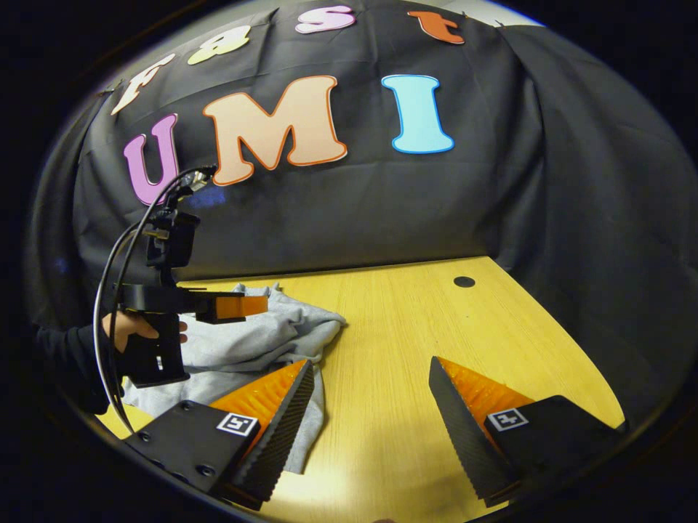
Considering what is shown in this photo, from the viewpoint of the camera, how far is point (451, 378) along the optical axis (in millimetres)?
106

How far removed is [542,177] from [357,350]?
0.81 m

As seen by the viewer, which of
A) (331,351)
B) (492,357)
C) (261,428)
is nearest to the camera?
(261,428)

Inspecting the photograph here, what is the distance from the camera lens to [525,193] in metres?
0.56

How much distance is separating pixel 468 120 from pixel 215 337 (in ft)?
2.93

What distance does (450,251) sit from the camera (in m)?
0.64

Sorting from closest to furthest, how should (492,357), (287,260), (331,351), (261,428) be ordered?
1. (261,428)
2. (492,357)
3. (331,351)
4. (287,260)

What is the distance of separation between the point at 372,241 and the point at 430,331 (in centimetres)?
33.6

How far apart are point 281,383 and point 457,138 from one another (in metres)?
0.70

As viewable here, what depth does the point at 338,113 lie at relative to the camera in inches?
19.64

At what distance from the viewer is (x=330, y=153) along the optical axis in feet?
1.79

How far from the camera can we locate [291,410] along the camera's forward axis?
3.65 inches

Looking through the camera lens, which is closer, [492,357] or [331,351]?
[492,357]

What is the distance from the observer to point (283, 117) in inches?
19.34

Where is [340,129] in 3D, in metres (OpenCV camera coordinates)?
(-0.030, -0.390, 0.518)

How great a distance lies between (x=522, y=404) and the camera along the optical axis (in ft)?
0.22

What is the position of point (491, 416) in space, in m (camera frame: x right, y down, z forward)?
(0.056, 0.071, 0.060)

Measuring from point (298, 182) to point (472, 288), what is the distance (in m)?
0.53

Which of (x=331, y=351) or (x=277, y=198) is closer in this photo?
(x=331, y=351)

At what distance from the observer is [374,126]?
51.4 centimetres

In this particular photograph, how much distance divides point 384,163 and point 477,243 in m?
0.38

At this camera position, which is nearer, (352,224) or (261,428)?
(261,428)

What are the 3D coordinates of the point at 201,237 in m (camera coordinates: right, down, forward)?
(-0.484, -0.089, 0.645)
